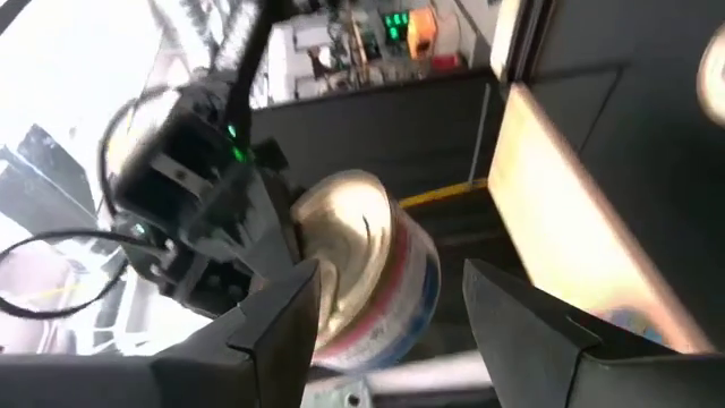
1. How far from the camera would you say the tin at (370, 247) is? Use inches. A rough figure will do. Number only.
6
2. For this frame, decide whether the end effector is aligned with the tin at (370, 247) to within 1 inch. Write 1 for yes and 0 for no.
1
